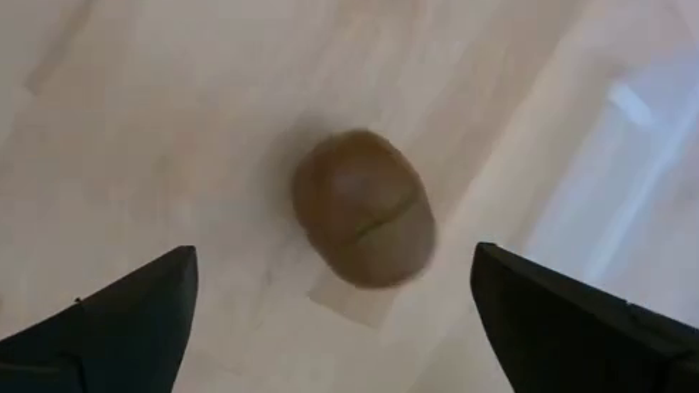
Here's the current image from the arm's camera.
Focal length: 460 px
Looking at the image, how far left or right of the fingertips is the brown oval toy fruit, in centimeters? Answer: Right: 1.6cm
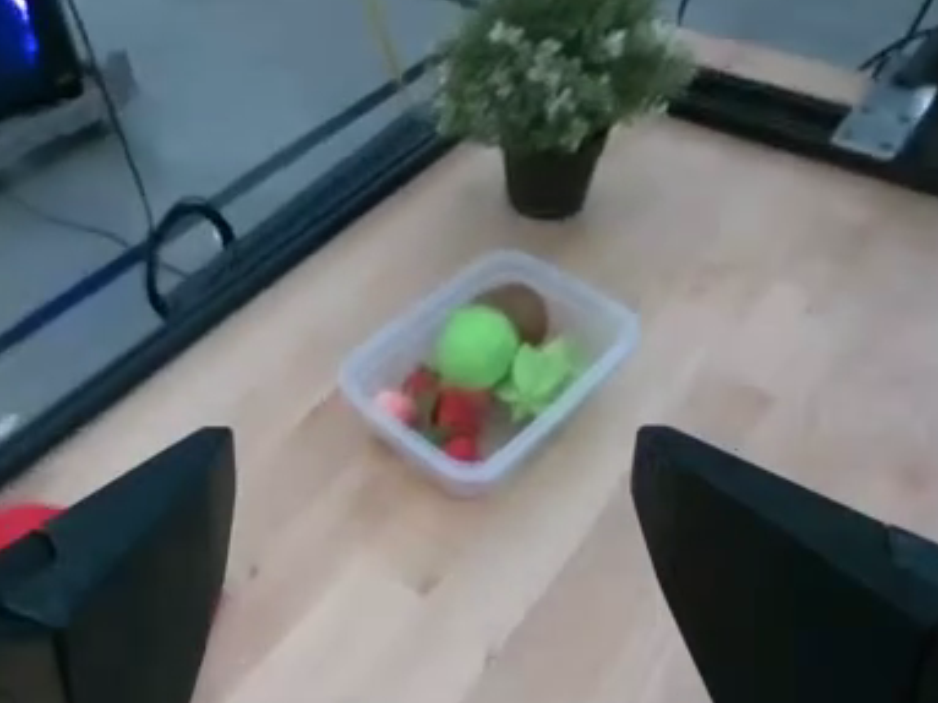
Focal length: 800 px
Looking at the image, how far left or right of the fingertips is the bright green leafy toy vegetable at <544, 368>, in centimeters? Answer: Right: 9.6cm
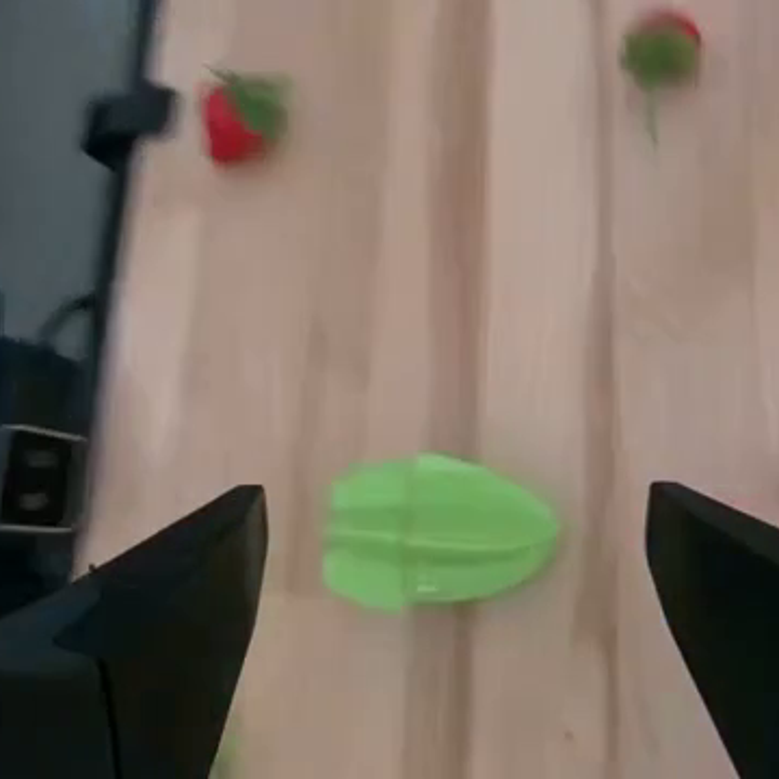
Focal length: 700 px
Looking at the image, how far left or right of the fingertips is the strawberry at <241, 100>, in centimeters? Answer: Left: 7.3cm
